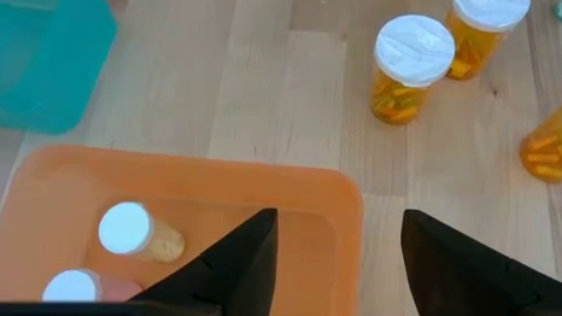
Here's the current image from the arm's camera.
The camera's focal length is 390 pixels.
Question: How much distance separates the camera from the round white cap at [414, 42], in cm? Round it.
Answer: 23 cm

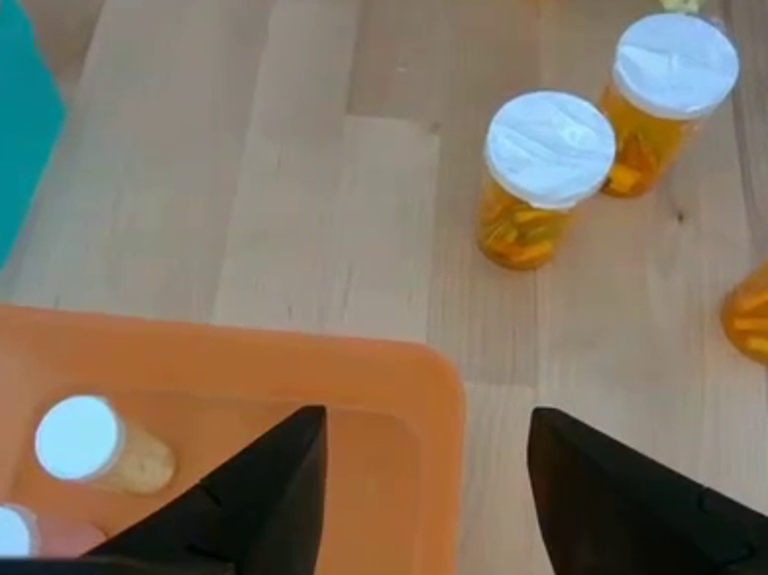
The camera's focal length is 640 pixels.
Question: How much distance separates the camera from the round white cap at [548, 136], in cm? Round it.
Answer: 23 cm

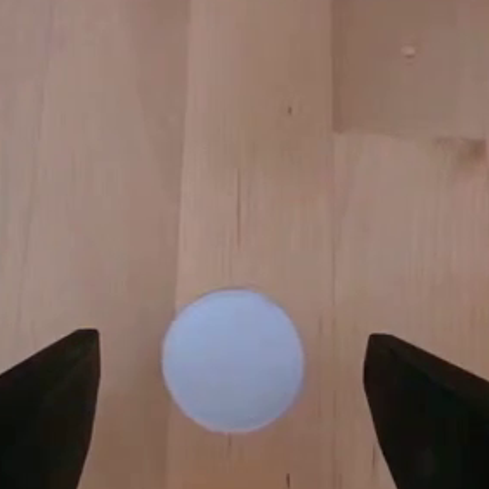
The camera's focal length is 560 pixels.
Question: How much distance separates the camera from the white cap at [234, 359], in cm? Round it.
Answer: 10 cm

